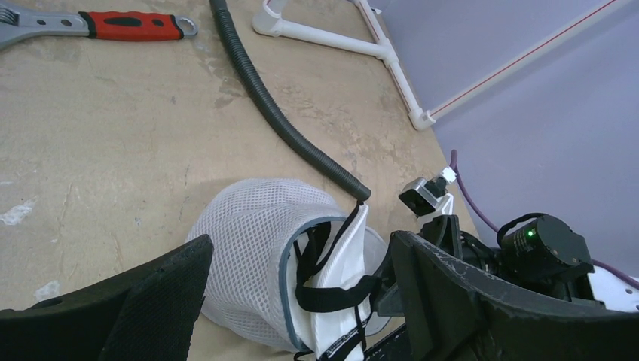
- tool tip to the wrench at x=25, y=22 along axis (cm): 24
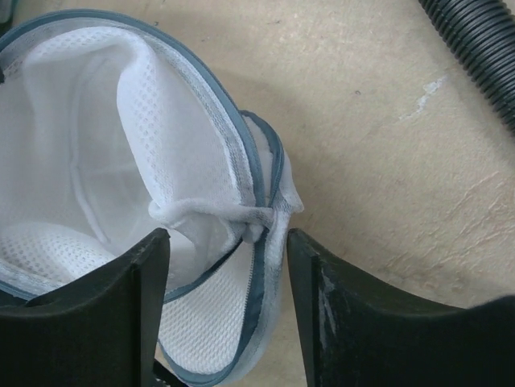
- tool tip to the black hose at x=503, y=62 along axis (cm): 5
